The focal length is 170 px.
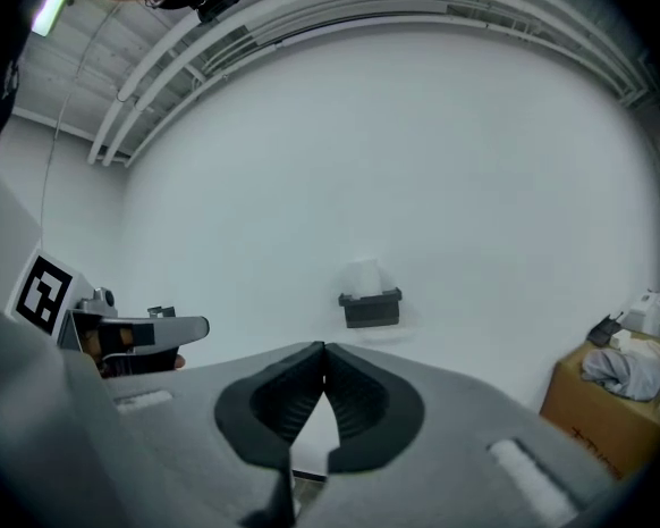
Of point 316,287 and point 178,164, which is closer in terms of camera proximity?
point 316,287

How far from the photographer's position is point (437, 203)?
498 millimetres

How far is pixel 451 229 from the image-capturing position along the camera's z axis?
0.486m

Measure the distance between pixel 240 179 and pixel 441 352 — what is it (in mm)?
1034

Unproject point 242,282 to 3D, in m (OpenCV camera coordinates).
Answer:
(-0.358, 0.076, 0.647)

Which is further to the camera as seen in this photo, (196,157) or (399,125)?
(196,157)

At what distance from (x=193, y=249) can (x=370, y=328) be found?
89.6 cm

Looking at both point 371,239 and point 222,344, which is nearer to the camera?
point 371,239

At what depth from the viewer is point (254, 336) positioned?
631 mm

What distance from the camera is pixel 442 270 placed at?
0.491 meters

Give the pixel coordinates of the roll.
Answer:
[365,276]

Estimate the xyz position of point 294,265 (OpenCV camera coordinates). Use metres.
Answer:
(-0.126, 0.004, 0.597)

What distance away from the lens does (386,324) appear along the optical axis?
1.589 feet

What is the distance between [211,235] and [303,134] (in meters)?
0.613

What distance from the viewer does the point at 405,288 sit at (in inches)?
20.28

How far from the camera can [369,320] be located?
0.492 metres

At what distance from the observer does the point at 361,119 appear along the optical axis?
55.3 centimetres

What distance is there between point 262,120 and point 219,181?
0.369 m
